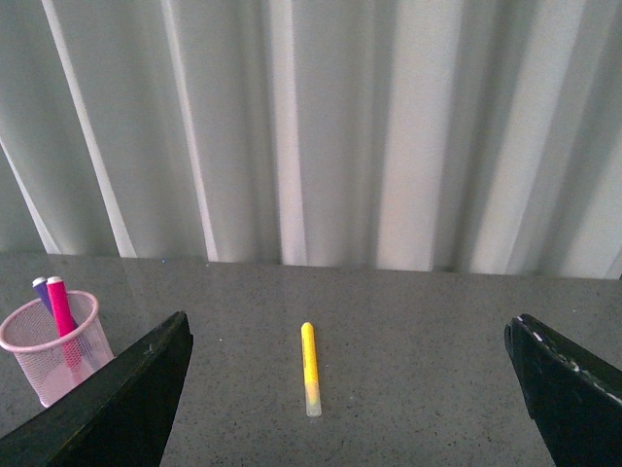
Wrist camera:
* **depth at the spot at (360, 305) (centimetres):** 55.7
* **depth at the spot at (459, 379) (centimetres):** 43.6
* **depth at the spot at (442, 88) (centimetres):** 49.0
* **depth at the spot at (489, 152) (centimetres):** 55.4
* **depth at the spot at (301, 59) (centimetres):** 48.2
* **depth at the spot at (511, 122) (centimetres):** 51.3
* **d(the spot at (511, 122), the spot at (360, 305)) (centimetres):** 32.3
* **the spot at (433, 140) camera depth (centimetres):** 52.6
